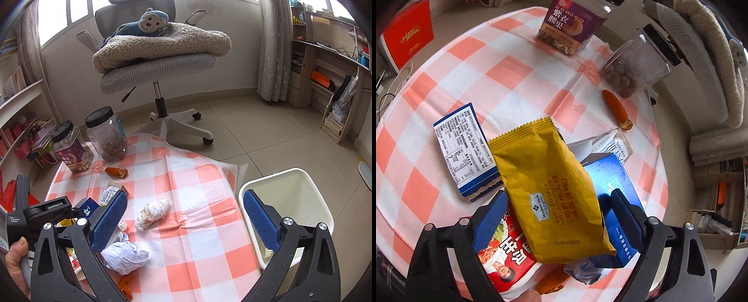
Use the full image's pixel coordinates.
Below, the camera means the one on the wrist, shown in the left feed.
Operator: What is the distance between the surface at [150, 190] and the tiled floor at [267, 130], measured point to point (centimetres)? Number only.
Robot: 89.1
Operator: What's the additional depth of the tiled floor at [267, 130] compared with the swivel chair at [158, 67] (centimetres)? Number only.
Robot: 48.0
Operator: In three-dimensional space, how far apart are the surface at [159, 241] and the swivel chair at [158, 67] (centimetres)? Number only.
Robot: 48.1
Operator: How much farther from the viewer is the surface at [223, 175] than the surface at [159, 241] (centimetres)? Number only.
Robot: 11.0
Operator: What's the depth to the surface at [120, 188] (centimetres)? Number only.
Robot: 30.7
